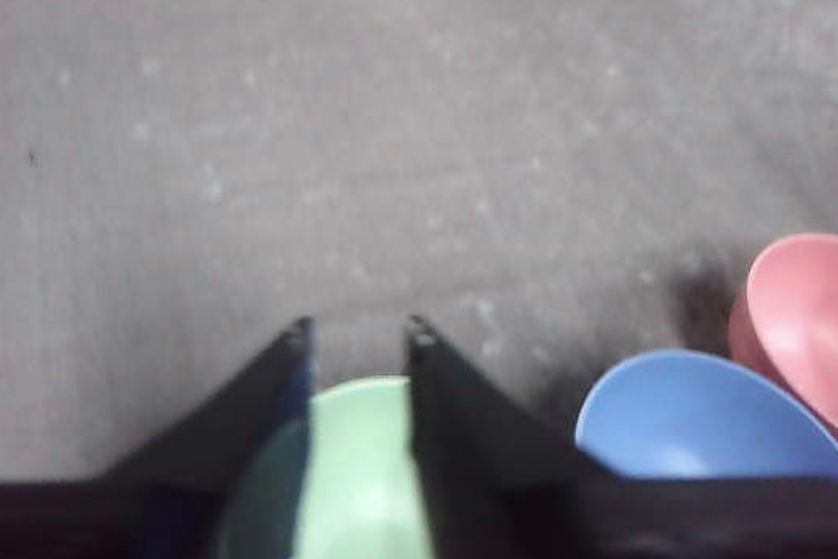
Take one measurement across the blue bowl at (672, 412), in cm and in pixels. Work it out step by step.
True size ≈ 12.2 cm
Edge pixels: (582, 412), (815, 416)
Size in the image = √((815 - 582)² + (416 - 412)²) = 233 px
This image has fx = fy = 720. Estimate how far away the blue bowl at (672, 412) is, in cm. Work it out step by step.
Depth = focal length × true size / size in the image = 720 × 12.2 / 233 = 37.7 cm
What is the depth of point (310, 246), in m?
0.505
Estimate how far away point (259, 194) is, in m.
0.532
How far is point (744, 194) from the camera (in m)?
0.597
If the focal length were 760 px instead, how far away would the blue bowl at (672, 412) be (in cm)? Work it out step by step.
Depth = focal length × true size / size in the image = 760 × 12.2 / 233 = 39.8 cm
